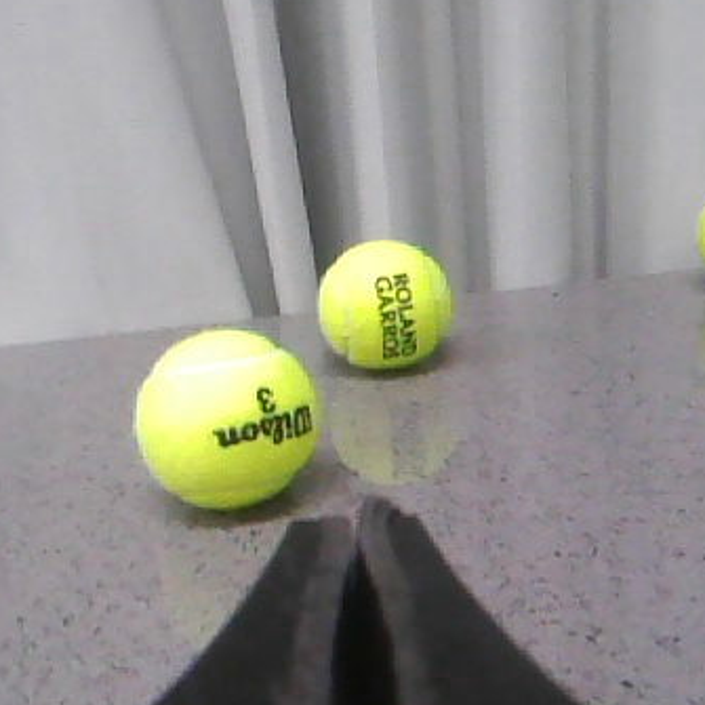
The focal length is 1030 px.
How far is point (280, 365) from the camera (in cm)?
37.9
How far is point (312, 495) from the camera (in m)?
0.396
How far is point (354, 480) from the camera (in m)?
0.405
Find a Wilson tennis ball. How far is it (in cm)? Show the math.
Pixel: (226, 407)
Edge pixels: (153, 371), (300, 469)
Size in pixels = √((300 − 153)² + (469 − 371)²) = 177 px
Actual size ≈ 6.4 cm
Depth = focal length × actual size ÷ size in pixels = 1030 × 6.4 ÷ 177 = 37.2 cm
